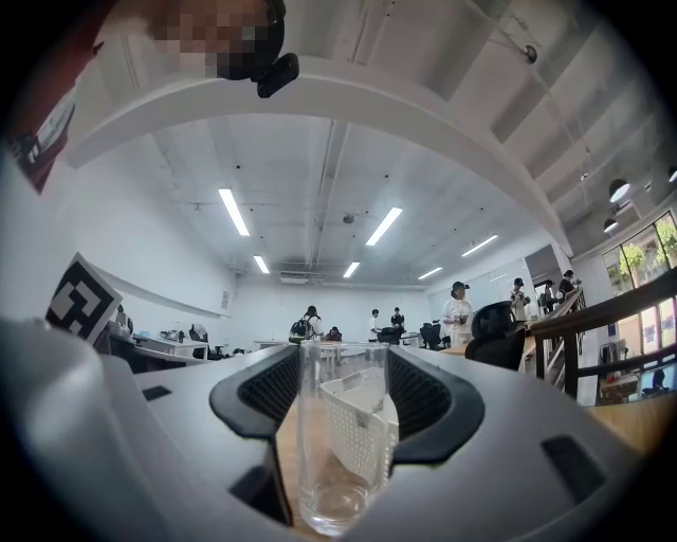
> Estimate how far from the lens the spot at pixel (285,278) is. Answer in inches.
213.1 in
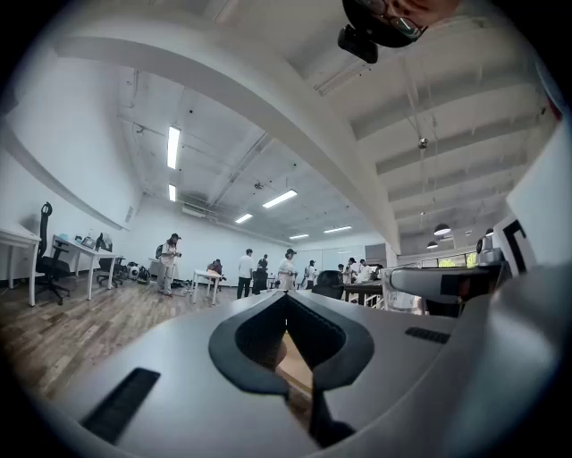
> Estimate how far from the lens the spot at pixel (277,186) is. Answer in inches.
167.2 in
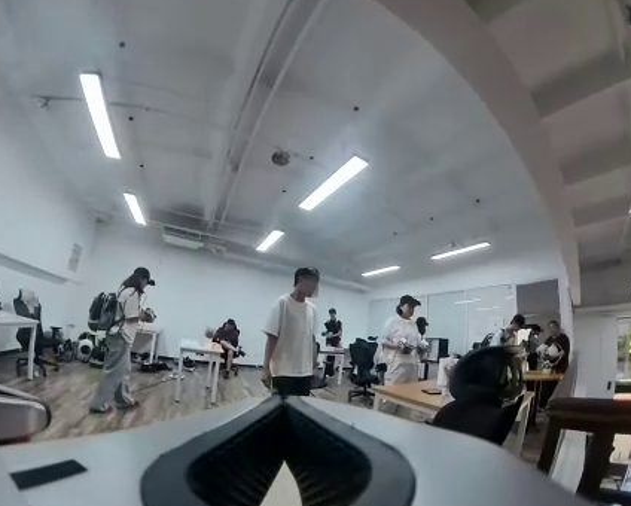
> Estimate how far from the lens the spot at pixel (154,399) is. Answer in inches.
81.7 in
